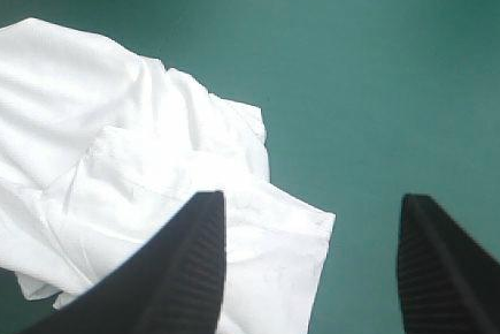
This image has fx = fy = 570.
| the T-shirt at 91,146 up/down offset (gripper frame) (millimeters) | down 118 |
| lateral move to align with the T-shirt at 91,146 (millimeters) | left 161 |
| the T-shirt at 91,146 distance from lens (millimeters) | 420 |
